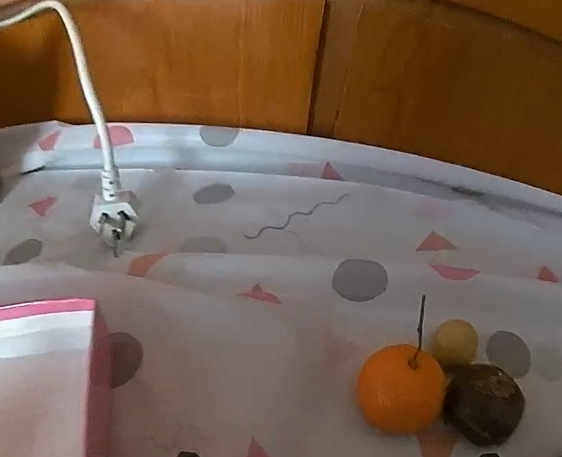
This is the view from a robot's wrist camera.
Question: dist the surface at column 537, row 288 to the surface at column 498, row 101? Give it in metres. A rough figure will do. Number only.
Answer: 0.18

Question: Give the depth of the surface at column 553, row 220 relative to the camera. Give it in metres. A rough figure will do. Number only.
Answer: 0.34

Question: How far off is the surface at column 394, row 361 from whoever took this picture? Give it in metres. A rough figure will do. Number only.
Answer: 0.17

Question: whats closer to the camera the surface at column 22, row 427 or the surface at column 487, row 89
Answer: surface at column 22, row 427

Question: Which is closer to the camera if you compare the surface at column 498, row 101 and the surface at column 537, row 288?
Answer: surface at column 537, row 288

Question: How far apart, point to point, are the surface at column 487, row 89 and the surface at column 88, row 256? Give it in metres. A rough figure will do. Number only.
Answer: 0.33

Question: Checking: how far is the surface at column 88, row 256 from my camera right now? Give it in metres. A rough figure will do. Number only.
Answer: 0.25

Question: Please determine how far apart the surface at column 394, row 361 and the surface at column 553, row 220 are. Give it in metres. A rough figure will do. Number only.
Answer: 0.27

